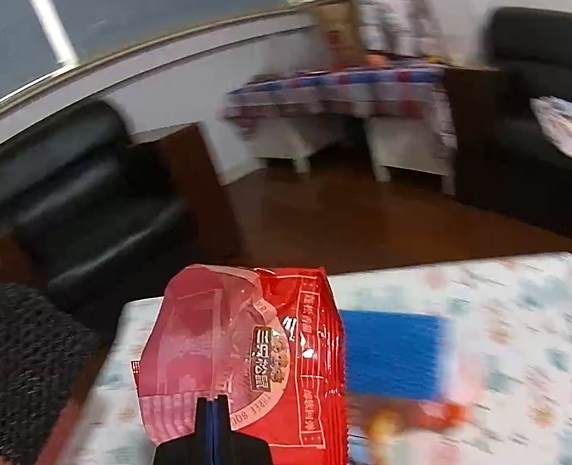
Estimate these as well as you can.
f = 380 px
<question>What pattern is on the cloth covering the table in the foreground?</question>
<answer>It has a floral pattern on a white background.</answer>
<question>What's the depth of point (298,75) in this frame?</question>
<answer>Its depth is about 6.0 feet.</answer>
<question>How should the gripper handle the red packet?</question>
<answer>Grip it gently to avoid crushing it.</answer>
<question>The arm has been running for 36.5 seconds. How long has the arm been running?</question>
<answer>36.5 seconds</answer>
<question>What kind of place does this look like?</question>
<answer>It looks like a living room with dark armchairs and a wooden-looking floor.</answer>
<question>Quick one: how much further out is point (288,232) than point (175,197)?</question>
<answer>Looks like 1.0 feet.</answer>
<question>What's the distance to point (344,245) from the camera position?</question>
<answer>About 4.5 feet.</answer>
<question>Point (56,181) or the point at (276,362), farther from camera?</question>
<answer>Point (56,181) is deeper.</answer>
